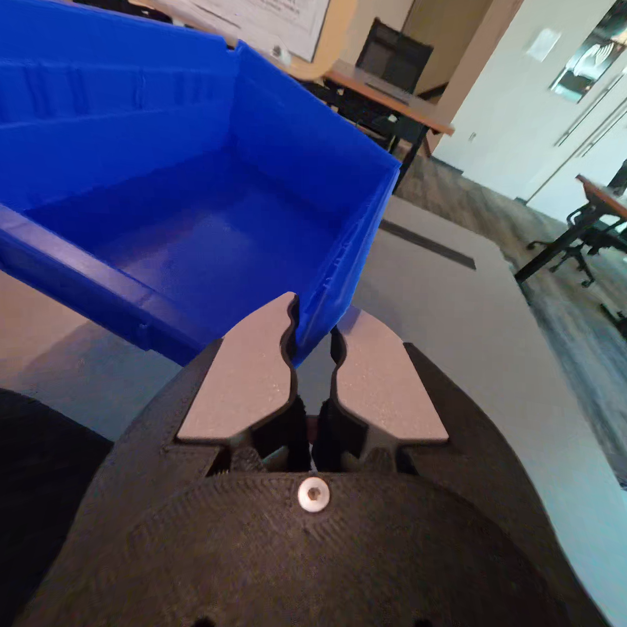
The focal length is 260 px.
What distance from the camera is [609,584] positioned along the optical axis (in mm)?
209

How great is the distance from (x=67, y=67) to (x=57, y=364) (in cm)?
18.6

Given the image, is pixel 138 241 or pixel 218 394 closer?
pixel 218 394

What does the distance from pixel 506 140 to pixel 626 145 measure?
138.9 centimetres

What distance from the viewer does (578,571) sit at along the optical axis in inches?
8.18

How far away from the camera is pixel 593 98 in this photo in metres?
3.166

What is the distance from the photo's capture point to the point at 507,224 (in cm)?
316.7

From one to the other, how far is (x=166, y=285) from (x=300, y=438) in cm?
14.7

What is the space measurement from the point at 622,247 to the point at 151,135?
11.716ft

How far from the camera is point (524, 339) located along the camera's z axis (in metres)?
0.400

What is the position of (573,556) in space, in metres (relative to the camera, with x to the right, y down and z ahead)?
(0.211, 0.198, 0.214)

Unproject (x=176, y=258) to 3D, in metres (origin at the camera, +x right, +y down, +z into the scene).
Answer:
(-0.105, -0.042, 0.202)

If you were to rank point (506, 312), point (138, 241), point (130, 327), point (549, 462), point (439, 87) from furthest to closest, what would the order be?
point (439, 87)
point (506, 312)
point (549, 462)
point (138, 241)
point (130, 327)

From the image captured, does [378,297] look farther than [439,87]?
No

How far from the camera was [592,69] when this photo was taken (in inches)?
118.91

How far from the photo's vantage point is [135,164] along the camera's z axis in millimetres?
223

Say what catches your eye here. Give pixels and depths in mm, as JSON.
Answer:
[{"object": "dark tabletop", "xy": [458, 356], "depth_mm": 327}]

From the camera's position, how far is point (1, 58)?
0.425 feet
